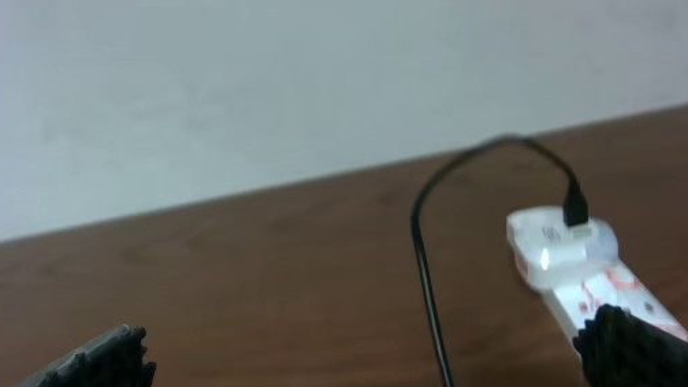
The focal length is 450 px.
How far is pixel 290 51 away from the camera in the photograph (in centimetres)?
54.0

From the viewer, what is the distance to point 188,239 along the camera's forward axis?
55.3 centimetres

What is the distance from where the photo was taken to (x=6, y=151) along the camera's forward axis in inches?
23.47

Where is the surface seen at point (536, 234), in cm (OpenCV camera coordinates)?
(14.6, 3.1, 33.2)

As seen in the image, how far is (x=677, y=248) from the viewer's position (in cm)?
36.7

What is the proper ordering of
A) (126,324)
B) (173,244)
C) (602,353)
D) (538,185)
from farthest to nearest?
(173,244) > (538,185) > (126,324) > (602,353)

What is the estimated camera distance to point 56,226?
25.79 inches

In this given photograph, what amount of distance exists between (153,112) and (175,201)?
5.17 inches

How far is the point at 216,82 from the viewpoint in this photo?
556 millimetres

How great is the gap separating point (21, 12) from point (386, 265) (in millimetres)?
508

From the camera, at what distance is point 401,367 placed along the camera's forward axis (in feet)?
1.068

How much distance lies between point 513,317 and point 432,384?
0.283 feet

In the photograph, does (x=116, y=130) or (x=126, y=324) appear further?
(x=116, y=130)

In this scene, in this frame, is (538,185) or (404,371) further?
(538,185)

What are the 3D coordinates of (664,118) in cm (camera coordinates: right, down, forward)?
(41.2, -9.7, 56.1)

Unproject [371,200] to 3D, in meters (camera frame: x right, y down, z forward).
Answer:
(0.033, 0.008, 0.540)

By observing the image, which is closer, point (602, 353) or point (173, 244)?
point (602, 353)

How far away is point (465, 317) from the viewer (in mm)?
352

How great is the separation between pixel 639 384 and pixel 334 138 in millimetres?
538

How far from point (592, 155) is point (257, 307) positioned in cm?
41.9

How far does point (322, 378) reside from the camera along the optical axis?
333 mm

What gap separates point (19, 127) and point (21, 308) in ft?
0.777

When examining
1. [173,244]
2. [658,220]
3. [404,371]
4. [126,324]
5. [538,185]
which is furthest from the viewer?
[173,244]
